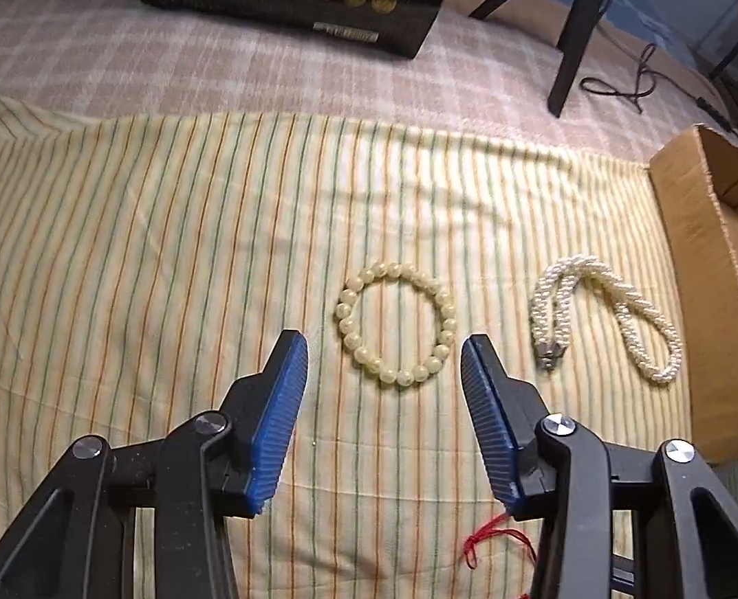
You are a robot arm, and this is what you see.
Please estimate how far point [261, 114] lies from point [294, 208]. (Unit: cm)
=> around 6.6 centimetres
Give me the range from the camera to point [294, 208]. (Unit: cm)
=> around 21.0 centimetres
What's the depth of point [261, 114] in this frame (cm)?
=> around 22.4 centimetres
